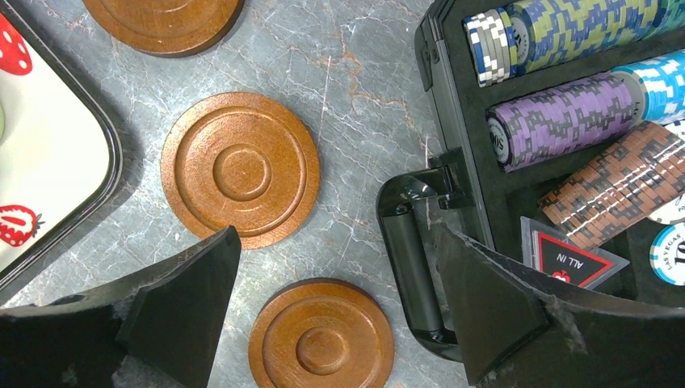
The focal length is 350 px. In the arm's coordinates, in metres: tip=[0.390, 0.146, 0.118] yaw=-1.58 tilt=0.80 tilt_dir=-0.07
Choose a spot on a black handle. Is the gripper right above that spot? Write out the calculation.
Black handle: pixel (426, 183)
Where the gripper would land: (330, 204)
Gap right in the picture ≈ 0.059 m
Gap up in the picture ≈ 0.017 m
Picture right, in the arm's axes = (cos(yaw), sin(yaw)) = (cos(-1.58), sin(-1.58)) = (-0.009, -1.000)
Picture up, in the arm's axes = (-sin(yaw), cos(yaw)) = (1.000, -0.009)
Move = gap right × picture right + gap up × picture up = 0.059 × (-0.009, -1.000) + 0.017 × (1.000, -0.009) = (0.016, -0.059) m
Target = tip + move = (0.390, 0.146) + (0.016, -0.059) = (0.406, 0.087) m
Distance to move = √(0.016² + (-0.059)²) = 0.061 m
Lined up (within 0.02 m)? 0.061 ≥ 0.02, so no
